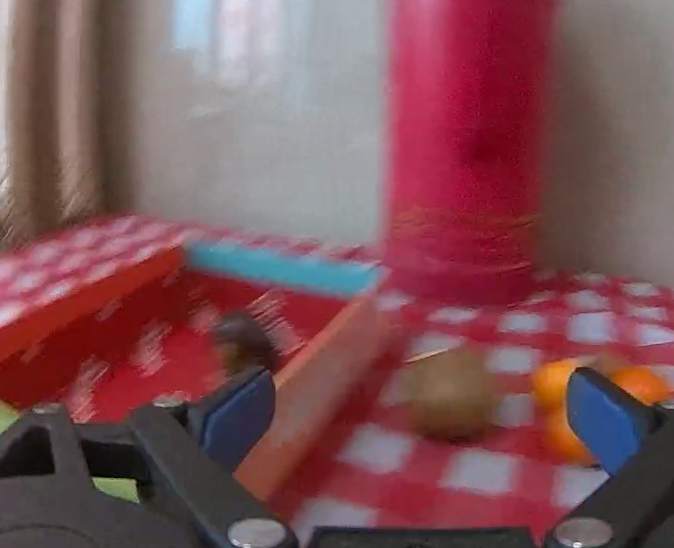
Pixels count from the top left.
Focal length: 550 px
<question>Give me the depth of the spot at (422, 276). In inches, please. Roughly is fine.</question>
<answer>18 in</answer>
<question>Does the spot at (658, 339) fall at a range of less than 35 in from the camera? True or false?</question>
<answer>true</answer>
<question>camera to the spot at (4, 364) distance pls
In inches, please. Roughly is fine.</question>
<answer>11 in</answer>
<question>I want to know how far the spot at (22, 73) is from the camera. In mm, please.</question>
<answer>630 mm</answer>
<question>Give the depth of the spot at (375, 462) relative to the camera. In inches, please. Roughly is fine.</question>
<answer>11 in</answer>
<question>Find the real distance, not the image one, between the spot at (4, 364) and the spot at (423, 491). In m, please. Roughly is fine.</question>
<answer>0.24 m</answer>
